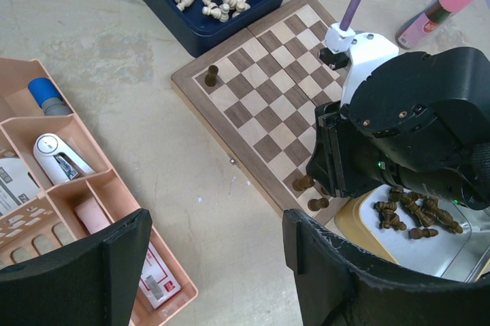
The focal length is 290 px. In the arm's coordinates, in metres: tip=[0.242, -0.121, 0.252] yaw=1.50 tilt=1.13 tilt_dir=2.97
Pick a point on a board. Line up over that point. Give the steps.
Board: at (274, 81)
Going straight down, the gripper lands at: (189, 238)
Offset right in the image ≈ 0.111 m
Offset up in the image ≈ 0.220 m
Image right, in the arm's axes = (cos(yaw), sin(yaw)) = (cos(1.50), sin(1.50)) = (0.071, 0.997)
Image up, in the arm's axes = (-sin(yaw), cos(yaw)) = (-0.997, 0.071)
Move = offset right × image right + offset up × image up = 0.111 × (0.071, 0.997) + 0.220 × (-0.997, 0.071) = (-0.211, 0.126) m
Goal = tip + move = (0.242, -0.121) + (-0.211, 0.126) = (0.031, 0.005) m
Distance to move = √((-0.211)² + 0.126²) = 0.246 m
Lined up before the move (within 0.02 m)? 0.246 ≥ 0.02, so no
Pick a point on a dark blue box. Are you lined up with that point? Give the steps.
Dark blue box: at (200, 32)
Going straight down, the gripper lands at: (189, 238)
Offset right in the image ≈ -0.002 m
Offset up in the image ≈ 0.262 m
Image right, in the arm's axes = (cos(yaw), sin(yaw)) = (cos(1.50), sin(1.50)) = (0.071, 0.997)
Image up, in the arm's axes = (-sin(yaw), cos(yaw)) = (-0.997, 0.071)
Move = offset right × image right + offset up × image up = -0.002 × (0.071, 0.997) + 0.262 × (-0.997, 0.071) = (-0.261, 0.017) m
Goal = tip + move = (0.242, -0.121) + (-0.261, 0.017) = (-0.019, -0.104) m
Distance to move = √((-0.261)² + 0.017²) = 0.262 m
Lined up (within 0.02 m)? 0.262 ≥ 0.02, so no
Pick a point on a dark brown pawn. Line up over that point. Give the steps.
Dark brown pawn: at (212, 70)
Going straight down, the gripper lands at: (189, 238)
Offset right in the image ≈ 0.016 m
Offset up in the image ≈ 0.207 m
Image right, in the arm's axes = (cos(yaw), sin(yaw)) = (cos(1.50), sin(1.50)) = (0.071, 0.997)
Image up, in the arm's axes = (-sin(yaw), cos(yaw)) = (-0.997, 0.071)
Move = offset right × image right + offset up × image up = 0.016 × (0.071, 0.997) + 0.207 × (-0.997, 0.071) = (-0.205, 0.031) m
Goal = tip + move = (0.242, -0.121) + (-0.205, 0.031) = (0.037, -0.090) m
Distance to move = √((-0.205)² + 0.031²) = 0.207 m
Lined up before the move (within 0.02 m)? 0.207 ≥ 0.02, so no
